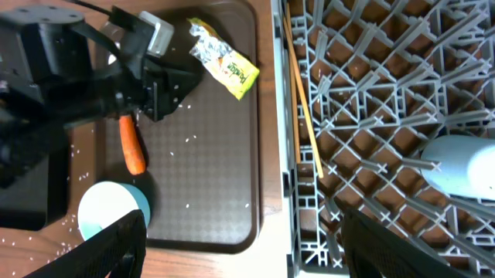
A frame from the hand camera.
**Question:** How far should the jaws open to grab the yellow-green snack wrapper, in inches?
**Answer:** approximately 2.0in

